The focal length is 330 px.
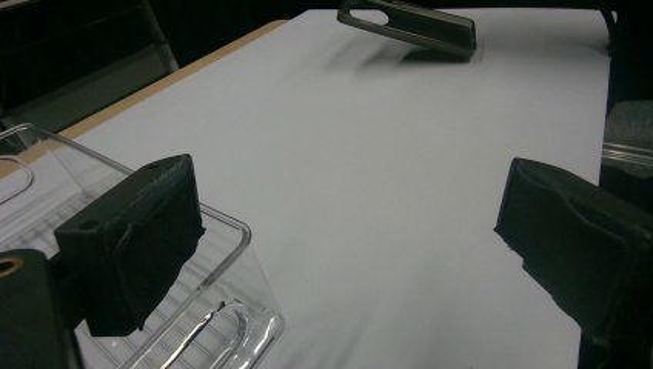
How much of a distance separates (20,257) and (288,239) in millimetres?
170

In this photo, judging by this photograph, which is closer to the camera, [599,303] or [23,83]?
[599,303]

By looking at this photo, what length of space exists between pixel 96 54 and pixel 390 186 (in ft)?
6.41

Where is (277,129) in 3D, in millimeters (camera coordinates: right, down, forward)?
(-47, -55, 337)

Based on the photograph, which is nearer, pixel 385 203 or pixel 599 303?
pixel 599 303

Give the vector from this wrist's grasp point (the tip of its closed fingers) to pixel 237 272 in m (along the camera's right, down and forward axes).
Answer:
(-0.046, 0.029, 0.022)

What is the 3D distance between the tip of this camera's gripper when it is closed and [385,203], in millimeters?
130

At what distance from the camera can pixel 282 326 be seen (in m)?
0.18

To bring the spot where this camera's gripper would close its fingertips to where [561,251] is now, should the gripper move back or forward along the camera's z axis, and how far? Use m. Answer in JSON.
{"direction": "back", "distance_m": 0.040}

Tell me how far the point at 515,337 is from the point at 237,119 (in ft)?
1.04

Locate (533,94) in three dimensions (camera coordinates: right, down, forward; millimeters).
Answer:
(200, -86, 316)

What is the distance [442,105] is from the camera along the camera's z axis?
0.33 m

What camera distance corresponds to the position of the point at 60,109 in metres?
1.45

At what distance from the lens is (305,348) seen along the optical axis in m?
0.17

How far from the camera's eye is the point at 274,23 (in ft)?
2.37

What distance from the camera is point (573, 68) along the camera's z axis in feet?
1.13

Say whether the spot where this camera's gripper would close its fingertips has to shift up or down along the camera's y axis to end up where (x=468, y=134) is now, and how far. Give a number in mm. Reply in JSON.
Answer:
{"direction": "up", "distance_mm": 49}

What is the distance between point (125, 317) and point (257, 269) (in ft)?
0.28

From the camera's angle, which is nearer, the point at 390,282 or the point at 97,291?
the point at 97,291

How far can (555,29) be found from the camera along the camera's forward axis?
1.398 ft

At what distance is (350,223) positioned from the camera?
22.9cm

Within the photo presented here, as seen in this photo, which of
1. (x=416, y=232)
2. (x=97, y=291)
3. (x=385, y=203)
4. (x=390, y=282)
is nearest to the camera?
(x=97, y=291)

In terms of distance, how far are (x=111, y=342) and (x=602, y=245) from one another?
0.23 meters

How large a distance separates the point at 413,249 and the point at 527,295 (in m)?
0.06

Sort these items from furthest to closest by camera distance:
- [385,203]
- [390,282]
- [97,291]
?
[385,203]
[390,282]
[97,291]

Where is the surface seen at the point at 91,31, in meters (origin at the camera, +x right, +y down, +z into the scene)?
(-1.130, -0.741, 1.604)

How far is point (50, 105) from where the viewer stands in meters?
1.41
